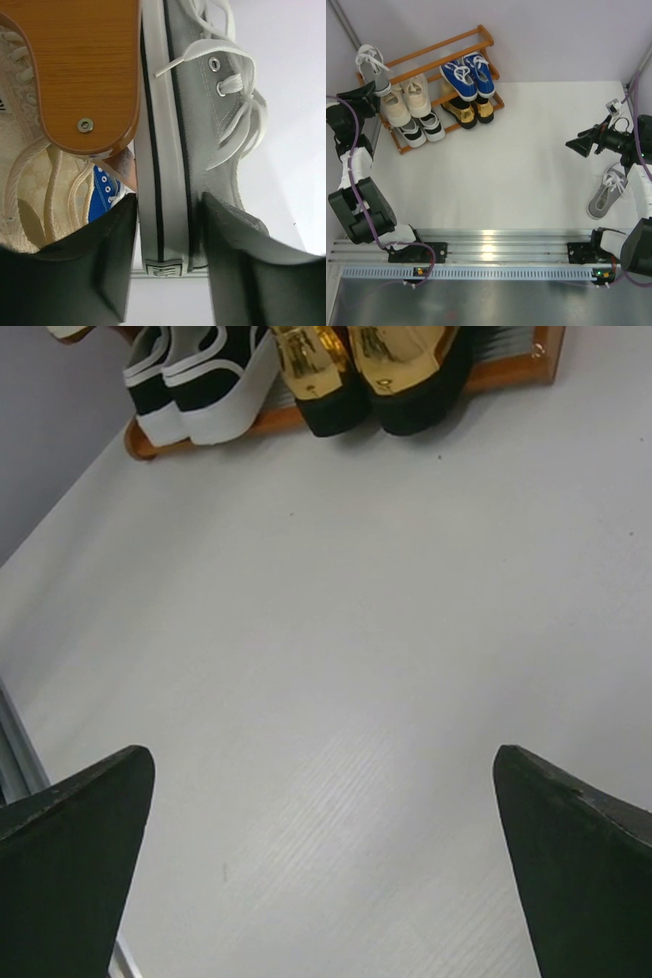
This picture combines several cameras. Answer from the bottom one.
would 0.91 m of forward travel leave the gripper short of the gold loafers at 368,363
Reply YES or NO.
NO
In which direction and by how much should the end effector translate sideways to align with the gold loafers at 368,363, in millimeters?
29 mm right
